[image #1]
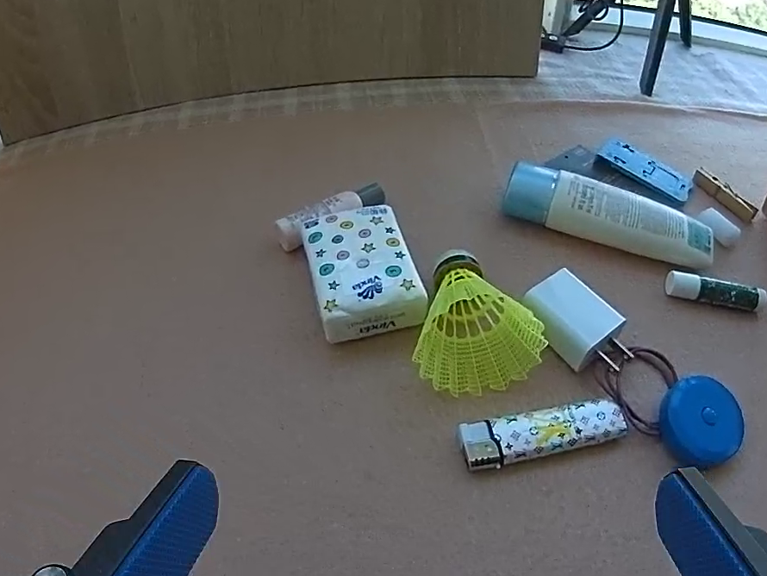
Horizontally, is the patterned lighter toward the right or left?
right

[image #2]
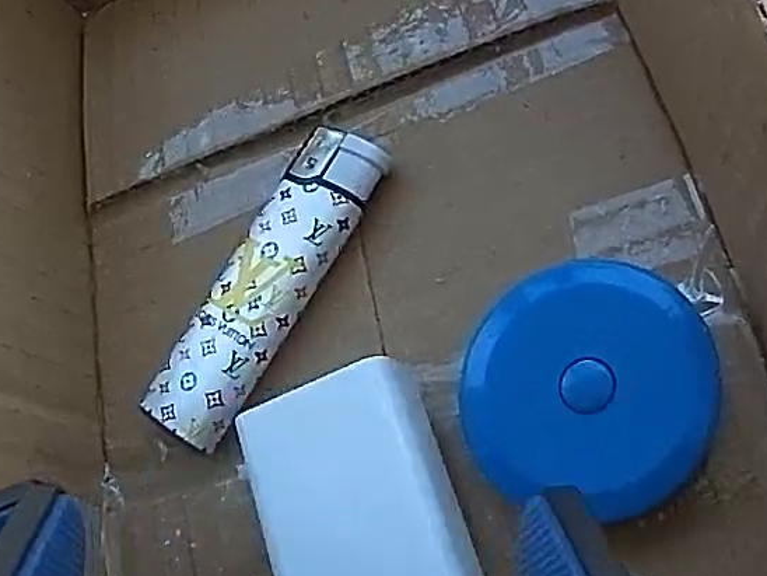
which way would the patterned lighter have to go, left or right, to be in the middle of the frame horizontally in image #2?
right

